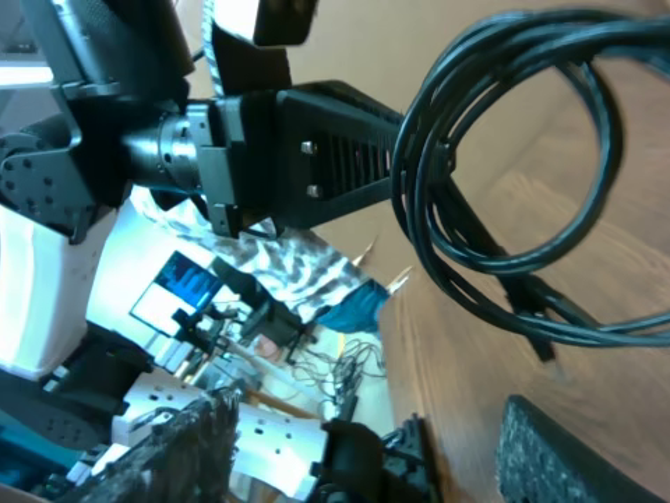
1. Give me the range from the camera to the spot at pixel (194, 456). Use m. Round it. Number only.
0.07
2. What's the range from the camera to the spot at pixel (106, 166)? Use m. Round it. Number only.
0.28
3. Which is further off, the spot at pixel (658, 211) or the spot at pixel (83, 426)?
spot at pixel (658, 211)
